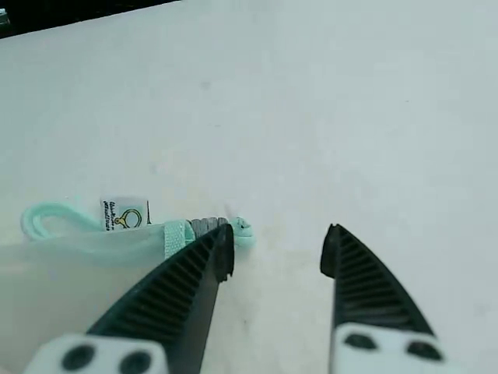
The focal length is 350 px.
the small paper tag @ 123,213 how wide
roughly 3.1 cm

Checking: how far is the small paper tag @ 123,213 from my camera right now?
roughly 22.4 cm

